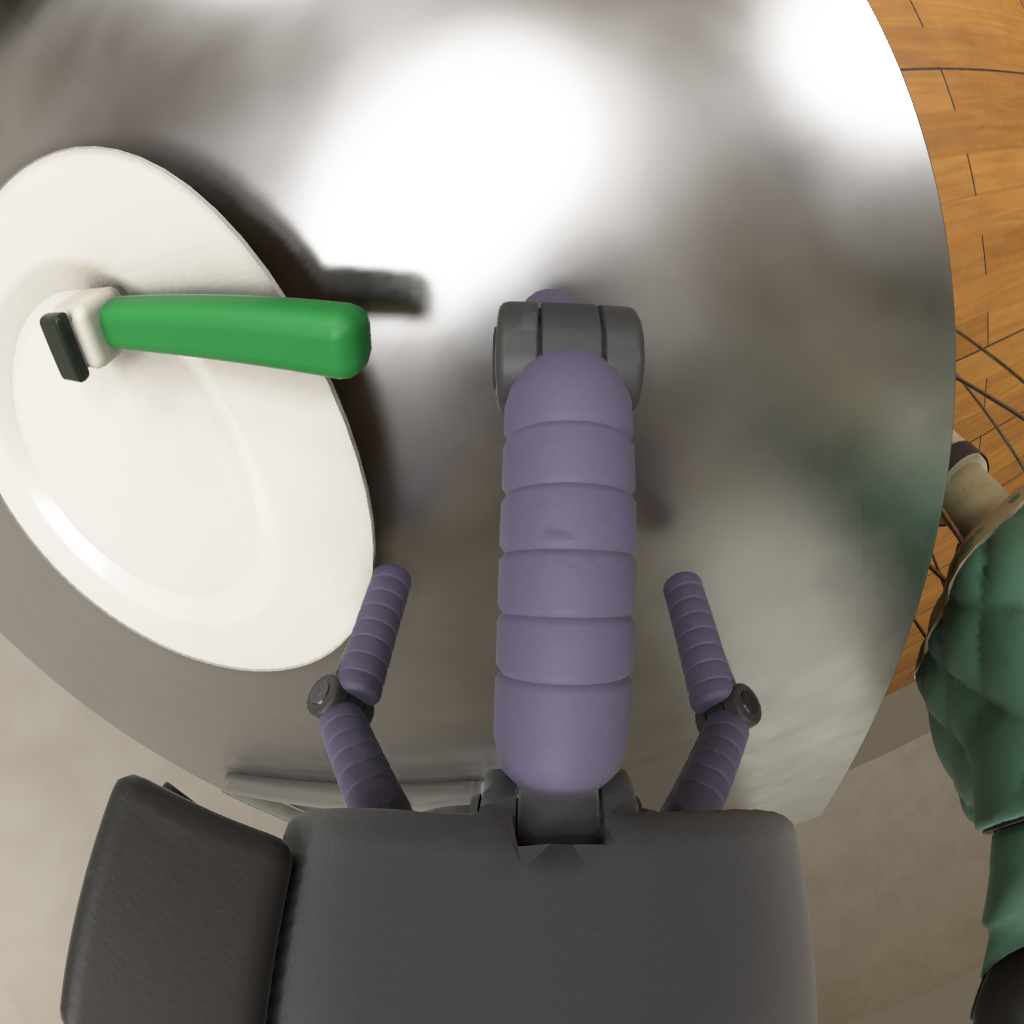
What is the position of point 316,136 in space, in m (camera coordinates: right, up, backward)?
(-0.049, 0.093, -0.075)

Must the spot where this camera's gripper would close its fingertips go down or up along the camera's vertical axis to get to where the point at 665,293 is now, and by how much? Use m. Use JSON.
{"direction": "up", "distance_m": 0.057}

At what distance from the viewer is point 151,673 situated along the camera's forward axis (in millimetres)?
281

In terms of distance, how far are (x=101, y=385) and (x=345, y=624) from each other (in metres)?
0.139

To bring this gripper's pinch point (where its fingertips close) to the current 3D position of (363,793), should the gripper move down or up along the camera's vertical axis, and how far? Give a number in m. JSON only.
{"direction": "down", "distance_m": 0.060}

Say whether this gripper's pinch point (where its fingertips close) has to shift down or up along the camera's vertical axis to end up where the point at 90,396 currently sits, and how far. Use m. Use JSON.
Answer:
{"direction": "up", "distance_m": 0.045}

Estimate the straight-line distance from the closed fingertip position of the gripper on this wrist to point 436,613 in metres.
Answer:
0.082

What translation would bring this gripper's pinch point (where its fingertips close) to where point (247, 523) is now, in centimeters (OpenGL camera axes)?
(-11.1, -0.4, -2.1)

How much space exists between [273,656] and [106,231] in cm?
19.8

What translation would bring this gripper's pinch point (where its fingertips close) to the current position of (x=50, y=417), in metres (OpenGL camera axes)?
(-0.215, 0.043, 0.012)

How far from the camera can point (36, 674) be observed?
820mm

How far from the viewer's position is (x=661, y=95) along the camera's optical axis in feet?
0.221

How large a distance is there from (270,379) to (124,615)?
216 mm

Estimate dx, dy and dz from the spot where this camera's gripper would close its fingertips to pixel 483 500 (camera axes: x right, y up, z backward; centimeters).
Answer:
(-1.8, 0.4, -1.6)

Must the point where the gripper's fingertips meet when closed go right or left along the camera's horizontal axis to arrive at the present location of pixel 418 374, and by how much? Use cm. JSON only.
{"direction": "left", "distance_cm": 3.5}

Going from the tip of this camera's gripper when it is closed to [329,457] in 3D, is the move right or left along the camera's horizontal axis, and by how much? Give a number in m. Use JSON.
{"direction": "left", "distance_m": 0.061}

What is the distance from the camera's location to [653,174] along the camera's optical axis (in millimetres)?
81

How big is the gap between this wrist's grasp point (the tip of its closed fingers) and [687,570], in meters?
0.072

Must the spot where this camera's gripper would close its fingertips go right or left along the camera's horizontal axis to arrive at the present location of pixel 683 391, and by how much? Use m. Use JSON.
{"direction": "right", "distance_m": 0.040}

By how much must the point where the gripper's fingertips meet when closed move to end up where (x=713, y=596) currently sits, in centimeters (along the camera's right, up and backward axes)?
(7.7, -3.5, -4.3)
